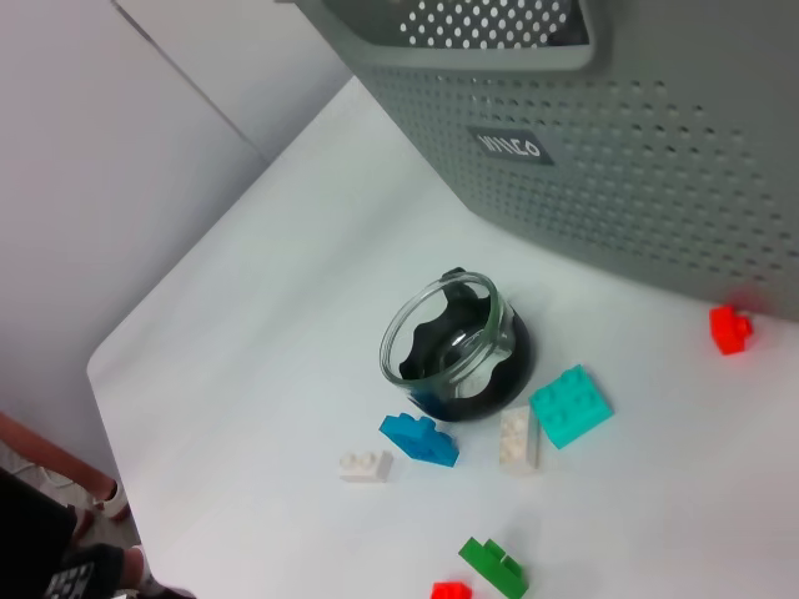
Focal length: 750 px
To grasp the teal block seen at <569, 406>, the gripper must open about 0.03 metres.
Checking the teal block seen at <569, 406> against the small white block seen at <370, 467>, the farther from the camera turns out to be the small white block.
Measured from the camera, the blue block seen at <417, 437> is 0.39 metres away.
